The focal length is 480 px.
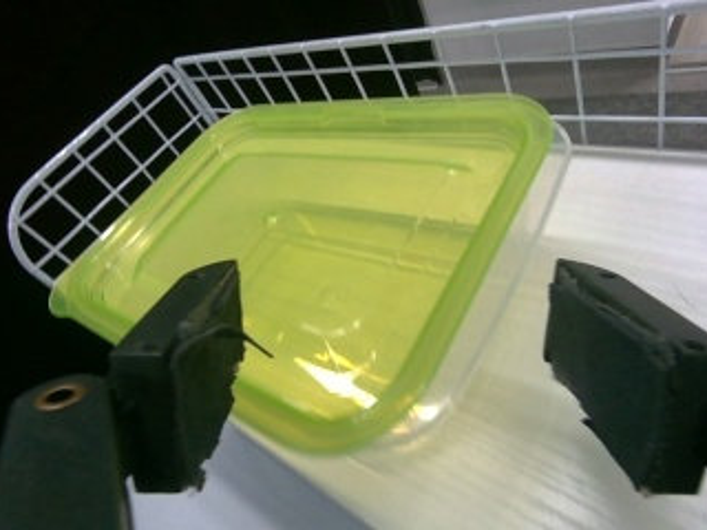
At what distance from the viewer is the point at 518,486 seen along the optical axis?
0.117 meters

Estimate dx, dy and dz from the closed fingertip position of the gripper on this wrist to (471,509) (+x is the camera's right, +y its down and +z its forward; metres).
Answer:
(0.020, 0.054, 0.006)

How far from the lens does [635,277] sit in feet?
0.460

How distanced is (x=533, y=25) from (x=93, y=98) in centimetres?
113.5

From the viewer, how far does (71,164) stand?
1.034 metres

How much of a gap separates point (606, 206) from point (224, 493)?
14.05 inches

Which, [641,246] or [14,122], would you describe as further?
[14,122]

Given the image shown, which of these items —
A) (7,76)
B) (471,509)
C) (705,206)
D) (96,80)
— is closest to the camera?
(471,509)

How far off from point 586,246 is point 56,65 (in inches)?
45.57

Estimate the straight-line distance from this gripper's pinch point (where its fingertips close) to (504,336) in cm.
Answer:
5.1

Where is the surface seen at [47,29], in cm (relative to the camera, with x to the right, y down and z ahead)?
(-61.4, -47.3, 95.9)

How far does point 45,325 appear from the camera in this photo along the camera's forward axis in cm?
112.1

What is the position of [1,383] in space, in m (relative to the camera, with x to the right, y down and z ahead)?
(-0.795, 0.267, 1.079)

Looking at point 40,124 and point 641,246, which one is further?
point 40,124

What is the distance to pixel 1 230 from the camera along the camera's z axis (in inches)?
39.50

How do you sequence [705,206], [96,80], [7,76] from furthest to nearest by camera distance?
[96,80]
[7,76]
[705,206]

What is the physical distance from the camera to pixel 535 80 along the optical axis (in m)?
1.696

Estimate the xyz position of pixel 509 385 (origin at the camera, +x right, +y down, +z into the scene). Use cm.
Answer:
(4.4, 3.4, 13.5)

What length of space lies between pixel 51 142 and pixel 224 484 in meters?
0.943

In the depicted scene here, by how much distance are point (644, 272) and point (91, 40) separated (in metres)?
1.194

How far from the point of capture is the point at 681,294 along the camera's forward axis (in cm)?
13.1

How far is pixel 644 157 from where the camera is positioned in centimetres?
16.6

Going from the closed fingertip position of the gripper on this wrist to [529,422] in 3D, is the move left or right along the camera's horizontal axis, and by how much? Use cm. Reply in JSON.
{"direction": "right", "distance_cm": 3.7}

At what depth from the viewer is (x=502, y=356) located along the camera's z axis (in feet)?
0.464

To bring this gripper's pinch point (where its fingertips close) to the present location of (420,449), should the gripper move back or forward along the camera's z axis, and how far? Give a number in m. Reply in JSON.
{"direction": "forward", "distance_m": 0.020}

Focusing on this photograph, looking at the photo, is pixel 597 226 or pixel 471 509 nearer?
pixel 471 509

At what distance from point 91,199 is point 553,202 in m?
1.150
